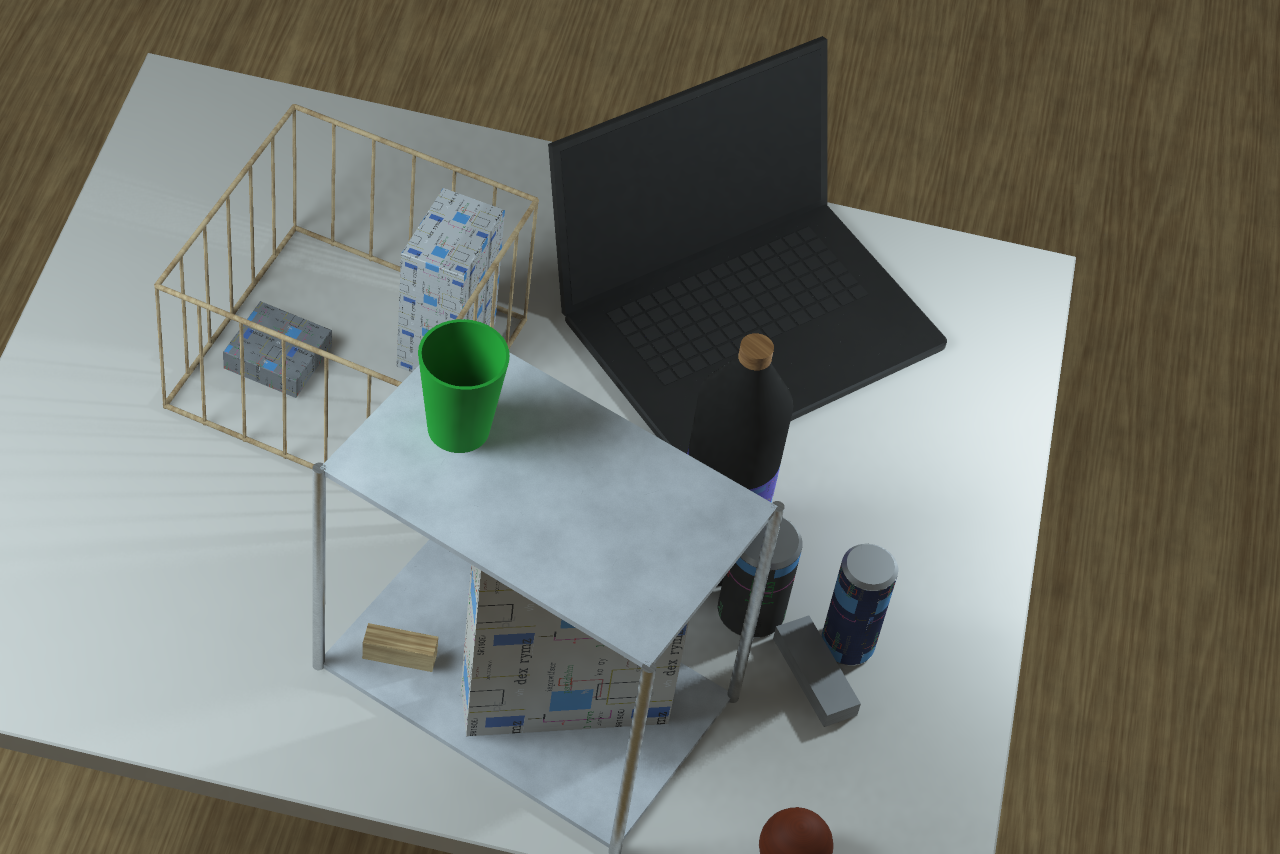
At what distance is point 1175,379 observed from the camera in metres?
3.96

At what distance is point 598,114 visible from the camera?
4192mm

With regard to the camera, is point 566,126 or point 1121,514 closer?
point 1121,514

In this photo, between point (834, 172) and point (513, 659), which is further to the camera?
point (834, 172)

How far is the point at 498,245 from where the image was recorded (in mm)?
2596

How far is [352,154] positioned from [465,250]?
0.36m

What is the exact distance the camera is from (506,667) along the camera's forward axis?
229.8cm

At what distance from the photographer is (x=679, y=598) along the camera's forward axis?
2.14 m

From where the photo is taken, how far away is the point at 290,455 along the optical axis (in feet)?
8.41

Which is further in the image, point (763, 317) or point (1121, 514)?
point (1121, 514)

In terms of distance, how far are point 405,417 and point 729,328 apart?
0.58 m

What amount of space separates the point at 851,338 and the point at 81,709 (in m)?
0.89

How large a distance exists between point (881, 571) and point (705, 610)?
20.2 cm

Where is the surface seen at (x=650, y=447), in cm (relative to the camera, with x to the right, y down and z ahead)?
(0.9, 1.8, 223.4)

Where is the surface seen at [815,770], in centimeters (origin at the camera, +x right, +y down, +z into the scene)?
(16.3, 31.9, 240.4)

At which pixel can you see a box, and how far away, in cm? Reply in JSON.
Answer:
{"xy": [446, 269], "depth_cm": 251.2}

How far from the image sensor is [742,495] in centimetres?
221.1

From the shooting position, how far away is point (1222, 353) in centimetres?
400.2
